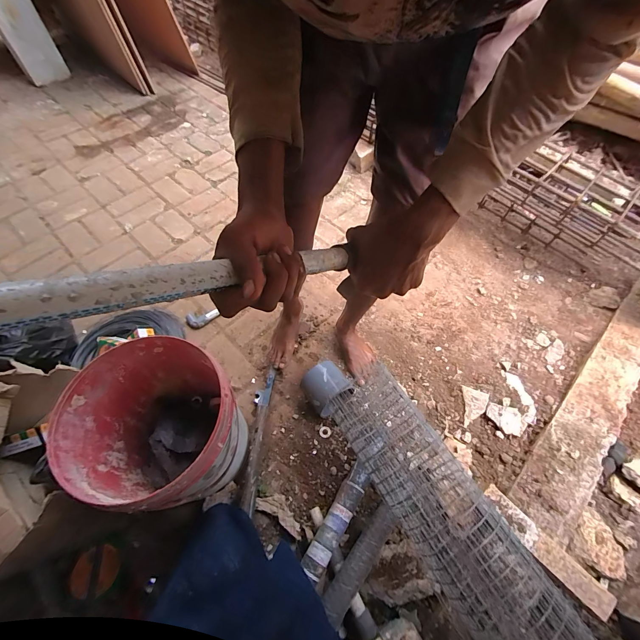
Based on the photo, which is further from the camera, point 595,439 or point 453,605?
point 595,439

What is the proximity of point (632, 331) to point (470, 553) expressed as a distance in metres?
0.890

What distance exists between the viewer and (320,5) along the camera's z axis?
0.804ft

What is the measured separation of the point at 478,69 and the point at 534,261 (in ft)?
3.520

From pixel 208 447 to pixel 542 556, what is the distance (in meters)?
0.767

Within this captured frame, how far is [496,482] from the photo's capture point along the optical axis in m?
0.824

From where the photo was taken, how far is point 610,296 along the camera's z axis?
3.659ft

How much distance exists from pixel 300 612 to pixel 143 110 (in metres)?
2.305

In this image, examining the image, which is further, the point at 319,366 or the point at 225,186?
the point at 225,186

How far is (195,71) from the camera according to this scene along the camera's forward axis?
197.7cm

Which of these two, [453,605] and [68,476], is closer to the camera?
[68,476]

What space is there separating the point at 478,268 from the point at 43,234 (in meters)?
1.773

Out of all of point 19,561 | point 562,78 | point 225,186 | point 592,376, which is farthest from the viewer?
point 225,186

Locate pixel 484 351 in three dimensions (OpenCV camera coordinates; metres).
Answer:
(0.533, 0.101, 1.038)

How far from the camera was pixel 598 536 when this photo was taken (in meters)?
0.788

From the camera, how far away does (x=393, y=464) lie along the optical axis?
85.6 cm

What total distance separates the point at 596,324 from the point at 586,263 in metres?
0.290

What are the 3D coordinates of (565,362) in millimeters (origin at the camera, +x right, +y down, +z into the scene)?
(775, 134, 1009)

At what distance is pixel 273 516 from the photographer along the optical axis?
815 millimetres

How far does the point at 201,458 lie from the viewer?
55.7 cm

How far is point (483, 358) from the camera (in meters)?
1.021

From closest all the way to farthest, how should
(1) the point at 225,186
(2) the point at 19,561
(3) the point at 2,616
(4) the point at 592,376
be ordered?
(3) the point at 2,616, (2) the point at 19,561, (4) the point at 592,376, (1) the point at 225,186

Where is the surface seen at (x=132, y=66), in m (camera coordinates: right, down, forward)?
(-1.053, -1.422, 1.801)
